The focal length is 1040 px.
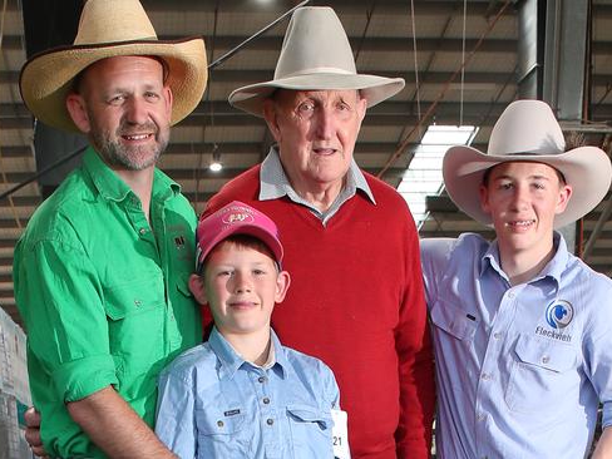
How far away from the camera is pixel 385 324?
2.66m

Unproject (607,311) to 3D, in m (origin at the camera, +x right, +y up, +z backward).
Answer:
(0.78, -0.21, -2.71)

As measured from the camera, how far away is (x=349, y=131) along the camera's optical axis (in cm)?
264

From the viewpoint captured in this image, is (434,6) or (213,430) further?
(434,6)

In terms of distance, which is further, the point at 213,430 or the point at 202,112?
the point at 202,112

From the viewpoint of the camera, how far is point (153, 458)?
6.58 feet

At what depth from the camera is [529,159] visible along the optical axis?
2818 mm

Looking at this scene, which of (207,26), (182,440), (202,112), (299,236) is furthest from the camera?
(202,112)

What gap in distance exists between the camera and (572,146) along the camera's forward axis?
306 centimetres

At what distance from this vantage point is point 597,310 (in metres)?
2.70

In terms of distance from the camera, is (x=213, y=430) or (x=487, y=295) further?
(x=487, y=295)

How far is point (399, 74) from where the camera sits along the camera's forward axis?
1356cm

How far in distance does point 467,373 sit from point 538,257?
14.3 inches

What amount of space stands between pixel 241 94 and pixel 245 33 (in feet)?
30.5

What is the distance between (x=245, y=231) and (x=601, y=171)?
1.22 m

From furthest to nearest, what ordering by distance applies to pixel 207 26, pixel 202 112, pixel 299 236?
pixel 202 112, pixel 207 26, pixel 299 236

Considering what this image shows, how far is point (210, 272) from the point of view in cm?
227

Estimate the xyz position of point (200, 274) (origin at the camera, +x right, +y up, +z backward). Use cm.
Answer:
(-23, -10, -229)

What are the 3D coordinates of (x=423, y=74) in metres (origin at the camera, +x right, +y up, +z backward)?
(1.52, 2.00, -13.51)

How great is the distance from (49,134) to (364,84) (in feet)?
12.2

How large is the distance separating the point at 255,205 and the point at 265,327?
43 cm

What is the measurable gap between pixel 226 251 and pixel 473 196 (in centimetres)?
110

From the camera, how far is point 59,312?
6.60 feet
